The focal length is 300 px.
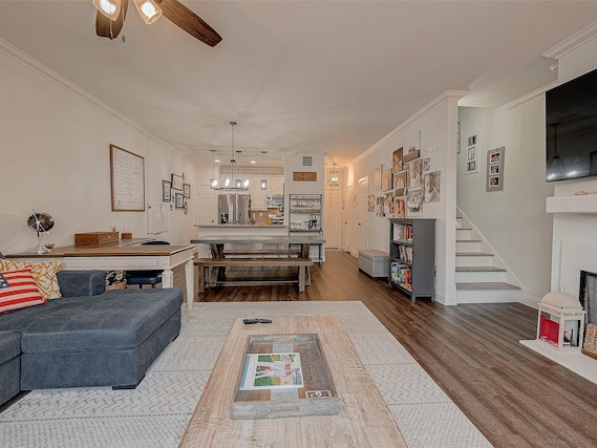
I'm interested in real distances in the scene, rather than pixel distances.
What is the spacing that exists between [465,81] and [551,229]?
6.82ft

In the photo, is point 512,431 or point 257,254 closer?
point 512,431

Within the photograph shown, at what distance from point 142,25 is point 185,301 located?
318 centimetres

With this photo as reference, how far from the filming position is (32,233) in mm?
3078

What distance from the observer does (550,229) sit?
3630mm

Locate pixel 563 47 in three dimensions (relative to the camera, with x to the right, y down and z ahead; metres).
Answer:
(2.43, -1.61, 2.71)

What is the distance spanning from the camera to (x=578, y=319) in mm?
2503

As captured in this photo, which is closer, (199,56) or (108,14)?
(108,14)

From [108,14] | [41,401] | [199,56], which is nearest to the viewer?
[108,14]

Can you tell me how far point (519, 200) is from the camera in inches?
161

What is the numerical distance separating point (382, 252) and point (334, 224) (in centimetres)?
453

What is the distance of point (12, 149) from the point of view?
2.81 metres

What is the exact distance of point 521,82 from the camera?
140 inches

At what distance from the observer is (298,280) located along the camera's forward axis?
5.02m

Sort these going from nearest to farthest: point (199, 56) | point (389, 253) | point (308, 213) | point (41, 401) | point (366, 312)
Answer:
point (41, 401) → point (199, 56) → point (366, 312) → point (389, 253) → point (308, 213)

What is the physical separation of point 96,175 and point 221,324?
276 cm

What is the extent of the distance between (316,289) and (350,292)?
55cm

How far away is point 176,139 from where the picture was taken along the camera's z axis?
622 cm

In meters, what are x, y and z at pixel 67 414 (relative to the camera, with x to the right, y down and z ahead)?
(-1.35, 1.12, 1.75)

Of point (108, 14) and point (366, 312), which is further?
point (366, 312)

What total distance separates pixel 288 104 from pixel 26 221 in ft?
10.8

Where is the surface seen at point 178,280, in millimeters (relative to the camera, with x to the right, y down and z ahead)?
(-2071, 983, 5171)

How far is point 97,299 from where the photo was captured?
8.10 feet
